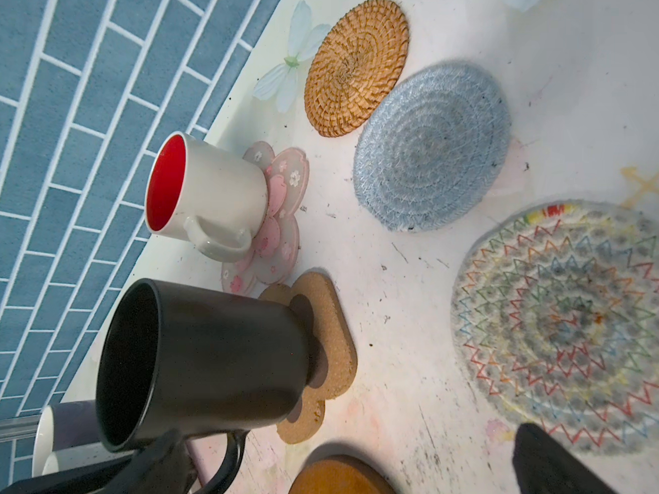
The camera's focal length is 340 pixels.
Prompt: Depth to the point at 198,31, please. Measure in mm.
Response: ~414 mm

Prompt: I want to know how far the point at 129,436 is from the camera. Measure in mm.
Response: ~164 mm

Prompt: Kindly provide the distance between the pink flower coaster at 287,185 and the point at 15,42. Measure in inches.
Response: ~12.5 in

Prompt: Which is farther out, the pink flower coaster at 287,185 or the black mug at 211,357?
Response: the pink flower coaster

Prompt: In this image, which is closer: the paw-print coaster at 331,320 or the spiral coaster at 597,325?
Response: the spiral coaster

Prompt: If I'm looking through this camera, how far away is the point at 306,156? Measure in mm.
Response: ~309 mm

